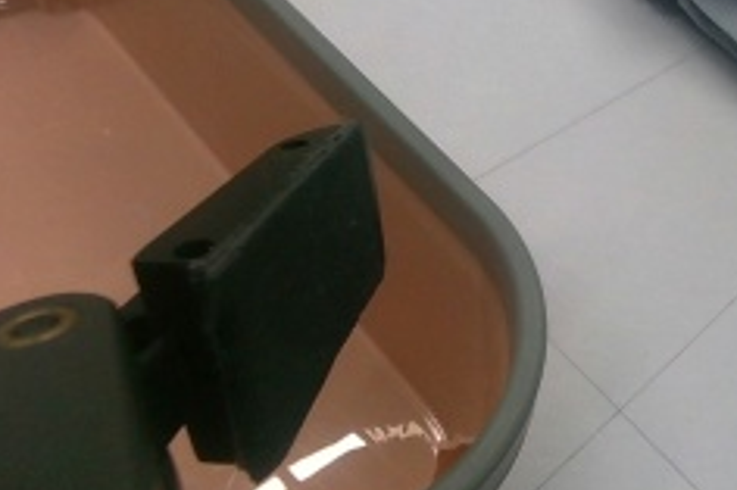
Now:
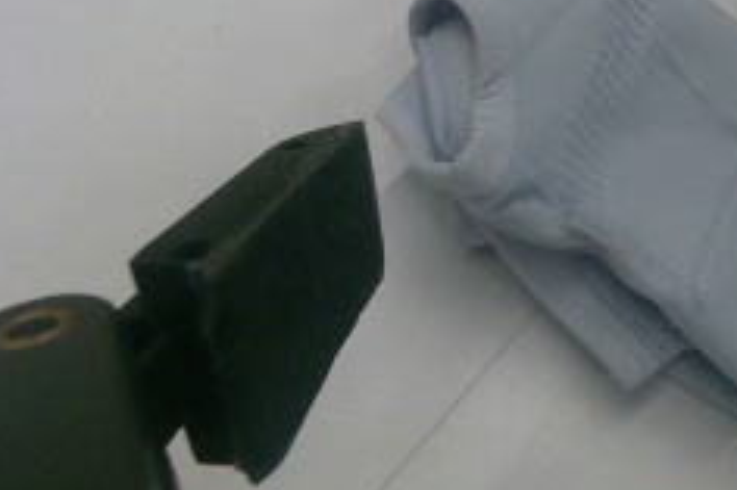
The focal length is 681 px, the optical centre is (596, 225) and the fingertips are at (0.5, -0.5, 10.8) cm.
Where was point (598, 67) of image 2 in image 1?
out of view
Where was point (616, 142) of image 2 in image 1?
out of view
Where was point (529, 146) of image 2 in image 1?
out of view
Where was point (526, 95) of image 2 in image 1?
out of view
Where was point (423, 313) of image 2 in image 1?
[615, 32]
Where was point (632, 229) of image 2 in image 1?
out of view
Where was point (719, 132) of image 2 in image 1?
out of view
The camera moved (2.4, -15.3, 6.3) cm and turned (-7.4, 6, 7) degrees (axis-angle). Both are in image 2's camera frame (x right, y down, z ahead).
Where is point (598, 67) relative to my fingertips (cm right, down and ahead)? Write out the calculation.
In image 1: out of view, so can't triangulate
Depth by eye ~ 23.0 cm
Right of the camera = (x - centre x) * depth / focal length = (598 - 596) * 23.0 / 681 = 0.1 cm
Down from the camera = (y - centre y) * depth / focal length = (67 - 225) * 23.0 / 681 = -5.3 cm
Offset = (right, down, depth) - fingertips = (0.1, -5.3, 23.0) - (0.5, -0.5, 10.8) = (-0.4, -4.8, 12.2) cm
If I closed now, would that point be between the fingertips? no
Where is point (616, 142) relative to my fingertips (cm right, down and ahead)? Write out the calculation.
In image 1: out of view, so can't triangulate
Depth by eye ~ 23.1 cm
Right of the camera = (x - centre x) * depth / focal length = (616 - 596) * 23.1 / 681 = 0.7 cm
Down from the camera = (y - centre y) * depth / focal length = (142 - 225) * 23.1 / 681 = -2.8 cm
Offset = (right, down, depth) - fingertips = (0.7, -2.8, 23.1) - (0.5, -0.5, 10.8) = (0.2, -2.3, 12.3) cm
If I closed now, would that point be between the fingertips? no
